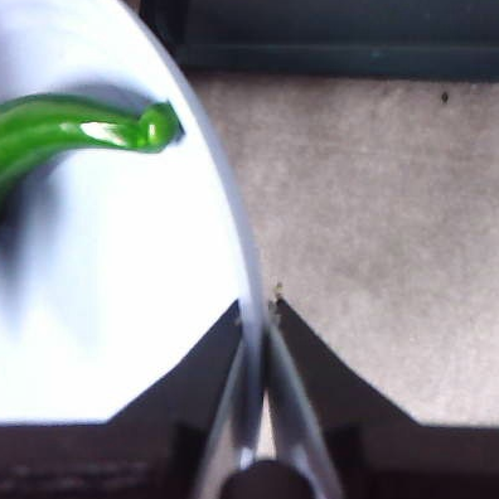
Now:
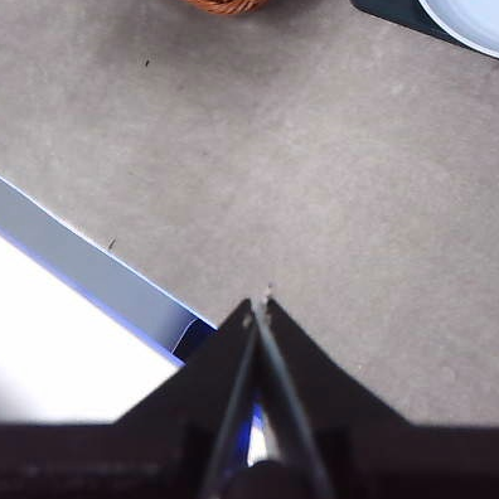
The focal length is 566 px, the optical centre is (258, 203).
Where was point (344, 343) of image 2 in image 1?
out of view
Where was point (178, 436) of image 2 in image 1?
on the gripper
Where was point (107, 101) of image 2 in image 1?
out of view
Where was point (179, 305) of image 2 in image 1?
out of view
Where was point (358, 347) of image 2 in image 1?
out of view
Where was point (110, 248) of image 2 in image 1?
hidden
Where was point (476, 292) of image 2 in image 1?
hidden
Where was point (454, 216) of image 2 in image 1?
[402, 358]
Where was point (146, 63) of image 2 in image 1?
out of view
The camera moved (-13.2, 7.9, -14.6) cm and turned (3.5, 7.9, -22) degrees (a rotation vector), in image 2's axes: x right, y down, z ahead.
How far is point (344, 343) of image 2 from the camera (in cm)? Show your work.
In image 1: out of view, so can't triangulate
Depth ≈ 37.8 cm
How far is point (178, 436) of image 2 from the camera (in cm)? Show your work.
In image 1: it moves with the camera, so can't triangulate
Depth ≈ 5.6 cm
